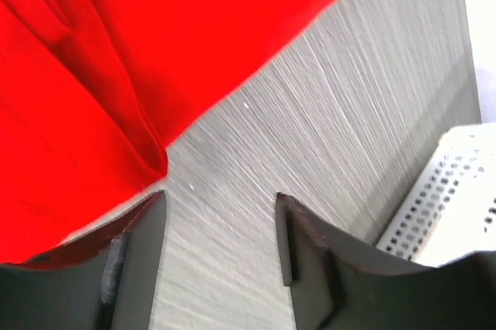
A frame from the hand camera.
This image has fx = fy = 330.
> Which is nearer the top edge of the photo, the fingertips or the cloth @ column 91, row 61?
The cloth @ column 91, row 61
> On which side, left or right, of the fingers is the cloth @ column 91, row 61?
Left
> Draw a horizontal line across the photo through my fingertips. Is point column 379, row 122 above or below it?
Above
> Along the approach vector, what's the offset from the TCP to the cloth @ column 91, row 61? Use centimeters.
3.8 cm
